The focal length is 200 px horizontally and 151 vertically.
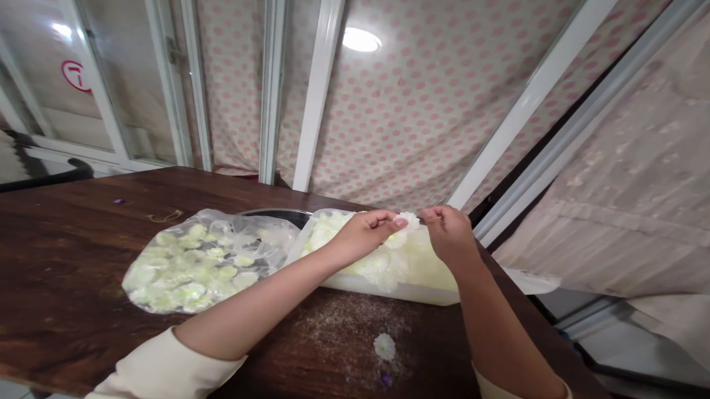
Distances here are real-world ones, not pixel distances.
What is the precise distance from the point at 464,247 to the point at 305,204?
66.1 cm

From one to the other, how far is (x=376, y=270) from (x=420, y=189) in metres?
0.596

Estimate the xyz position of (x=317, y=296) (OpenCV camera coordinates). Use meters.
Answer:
(-0.064, 0.223, 0.341)

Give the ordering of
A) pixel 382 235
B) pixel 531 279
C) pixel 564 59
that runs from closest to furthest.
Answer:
pixel 382 235 → pixel 564 59 → pixel 531 279

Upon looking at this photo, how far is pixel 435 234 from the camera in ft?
0.891

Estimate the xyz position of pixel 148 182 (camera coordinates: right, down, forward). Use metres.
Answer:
(-0.639, -0.070, 0.626)

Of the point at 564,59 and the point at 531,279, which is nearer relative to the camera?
the point at 564,59

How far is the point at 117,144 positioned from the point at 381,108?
1.071m

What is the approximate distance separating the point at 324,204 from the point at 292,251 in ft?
1.466

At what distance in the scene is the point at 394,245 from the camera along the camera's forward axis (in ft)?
0.824

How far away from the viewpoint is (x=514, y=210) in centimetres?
72.8

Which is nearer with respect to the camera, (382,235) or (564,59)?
(382,235)

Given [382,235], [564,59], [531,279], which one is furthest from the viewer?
[531,279]

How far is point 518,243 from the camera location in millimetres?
734

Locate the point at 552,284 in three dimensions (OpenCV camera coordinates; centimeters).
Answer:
(62.0, 35.6, 62.7)

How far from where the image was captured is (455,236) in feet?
0.852

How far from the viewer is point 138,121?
2.782ft

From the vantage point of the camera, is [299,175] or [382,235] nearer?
[382,235]

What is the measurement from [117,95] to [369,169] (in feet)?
3.316

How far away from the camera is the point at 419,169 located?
31.45 inches

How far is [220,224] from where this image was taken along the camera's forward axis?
0.373 meters

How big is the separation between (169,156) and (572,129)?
1.525 meters

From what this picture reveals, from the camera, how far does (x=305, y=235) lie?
0.402 metres
